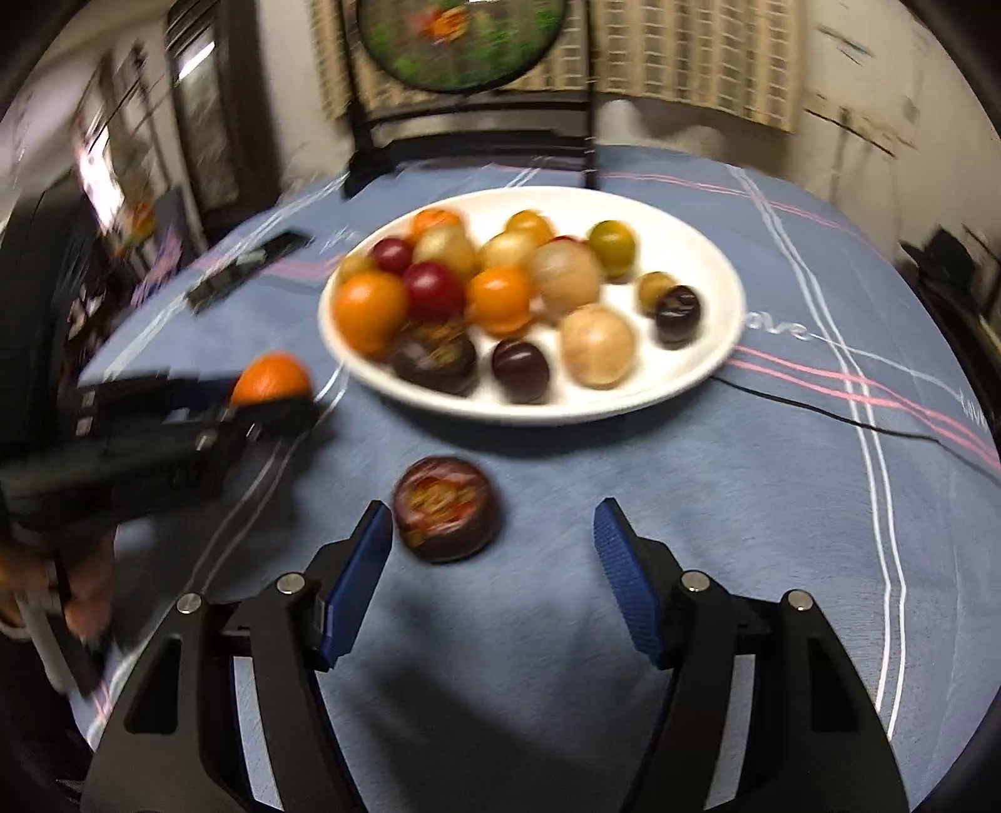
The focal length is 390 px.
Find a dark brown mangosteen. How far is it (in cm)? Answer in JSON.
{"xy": [446, 515], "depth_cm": 12.9}
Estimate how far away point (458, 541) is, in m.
0.125
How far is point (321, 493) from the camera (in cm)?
15.8
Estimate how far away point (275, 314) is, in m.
0.262
